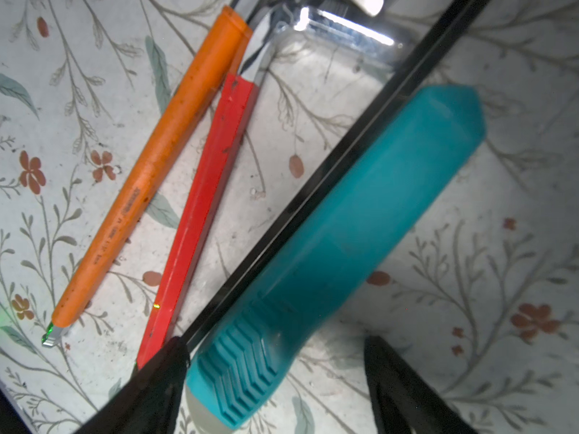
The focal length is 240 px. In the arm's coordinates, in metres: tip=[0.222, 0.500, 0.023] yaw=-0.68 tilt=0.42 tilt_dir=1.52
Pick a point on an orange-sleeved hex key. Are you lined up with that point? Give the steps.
Orange-sleeved hex key: at (227, 38)
Going straight down, the gripper lands at: (273, 350)
Error right in the picture ≈ -0.015 m
Error up in the picture ≈ 0.105 m
Picture right, in the arm's axes = (cos(yaw), sin(yaw)) = (cos(-0.68), sin(-0.68)) = (0.778, -0.629)
Picture up, in the arm's axes = (-sin(yaw), cos(yaw)) = (0.629, 0.778)
Move = error right × picture right + error up × picture up = -0.015 × (0.778, -0.629) + 0.105 × (0.629, 0.778) = (0.054, 0.091) m
Goal = tip + move = (0.222, 0.500) + (0.054, 0.091) = (0.276, 0.591) m
Length of the move = √(0.054² + 0.091²) = 0.106 m
Lined up (within 0.02 m)? 0.106 ≥ 0.02, so no
